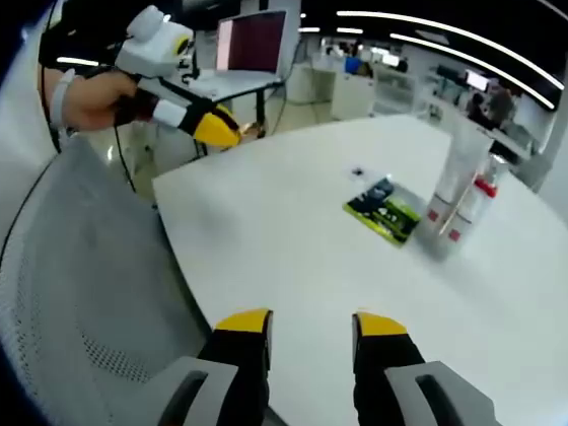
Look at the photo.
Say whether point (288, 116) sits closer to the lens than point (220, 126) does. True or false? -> false
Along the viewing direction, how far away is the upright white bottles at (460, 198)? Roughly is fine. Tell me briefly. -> 212 millimeters from the camera.
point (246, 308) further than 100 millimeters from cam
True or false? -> true
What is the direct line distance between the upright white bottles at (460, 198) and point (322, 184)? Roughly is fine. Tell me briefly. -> Roughly 242 millimeters.
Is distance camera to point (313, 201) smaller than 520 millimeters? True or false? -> true
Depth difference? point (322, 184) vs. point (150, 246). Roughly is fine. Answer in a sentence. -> My estimate is 126 millimeters.
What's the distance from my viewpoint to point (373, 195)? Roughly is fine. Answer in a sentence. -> It's about 359 millimeters away.
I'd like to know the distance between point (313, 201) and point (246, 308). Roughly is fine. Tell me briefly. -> Straight line: 205 millimeters.
